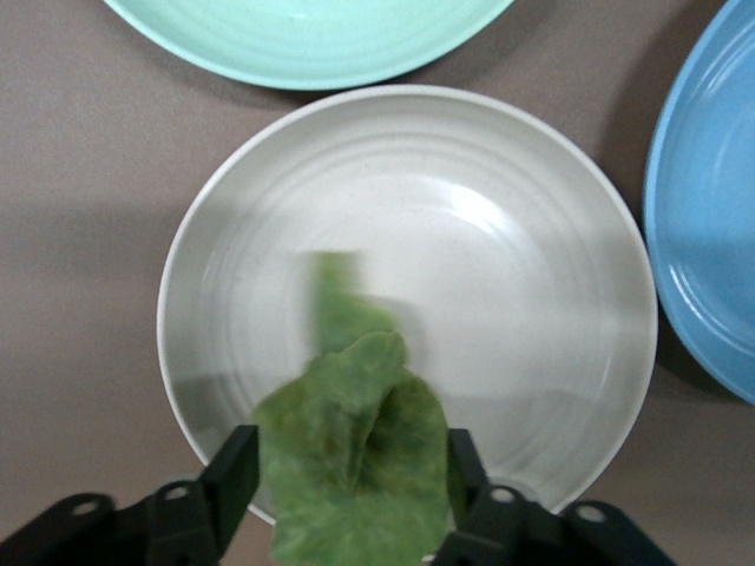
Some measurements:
From the wrist camera view, how far is the beige plate located at [507, 296] from the fingertips? (in centimeters) No need to be exact. Digits only.
Answer:
9
From the wrist camera view, how far is the pale mint-green plate located at [308, 35] from the fingertips? (in centimeters) No need to be exact. Digits only.
Answer:
16
If I'm looking through this camera, how far away is the green lettuce? (in centimeters) No need to be exact. Digits only.
Answer:
15
